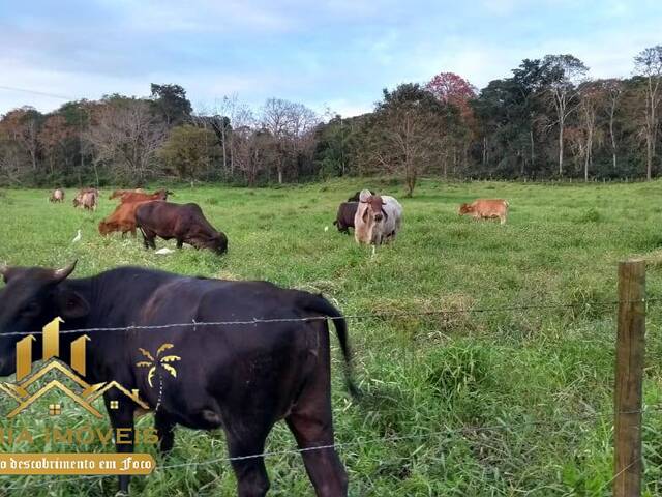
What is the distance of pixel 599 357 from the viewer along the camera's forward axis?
4781 millimetres

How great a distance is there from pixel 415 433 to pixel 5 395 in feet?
8.61

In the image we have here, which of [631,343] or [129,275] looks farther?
[129,275]

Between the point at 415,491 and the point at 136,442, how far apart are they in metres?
1.57

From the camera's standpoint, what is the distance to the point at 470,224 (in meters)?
15.3

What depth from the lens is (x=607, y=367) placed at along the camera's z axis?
183 inches

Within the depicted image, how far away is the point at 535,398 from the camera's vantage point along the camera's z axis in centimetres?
415

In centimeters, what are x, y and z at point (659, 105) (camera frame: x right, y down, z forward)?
(2234, -974, 4112)

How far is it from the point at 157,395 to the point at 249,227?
1279 centimetres

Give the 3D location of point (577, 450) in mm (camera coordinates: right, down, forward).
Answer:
(1402, 1150, 3438)

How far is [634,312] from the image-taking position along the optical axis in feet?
9.20

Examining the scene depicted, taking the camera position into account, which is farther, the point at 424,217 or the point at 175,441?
the point at 424,217

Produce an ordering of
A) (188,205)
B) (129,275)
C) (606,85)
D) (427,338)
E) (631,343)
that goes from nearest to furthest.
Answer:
(631,343) → (129,275) → (427,338) → (188,205) → (606,85)

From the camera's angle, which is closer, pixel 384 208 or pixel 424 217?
pixel 384 208

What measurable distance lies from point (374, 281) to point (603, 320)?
294 cm

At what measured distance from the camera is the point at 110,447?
343cm

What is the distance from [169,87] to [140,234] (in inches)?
1887

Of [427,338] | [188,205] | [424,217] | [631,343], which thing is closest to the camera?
[631,343]

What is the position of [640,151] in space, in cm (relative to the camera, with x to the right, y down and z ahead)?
(2189, -683, 4272)

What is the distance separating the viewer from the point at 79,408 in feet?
12.5

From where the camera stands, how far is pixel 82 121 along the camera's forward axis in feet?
185

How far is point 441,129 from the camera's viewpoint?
38219mm

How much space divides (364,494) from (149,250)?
975 cm
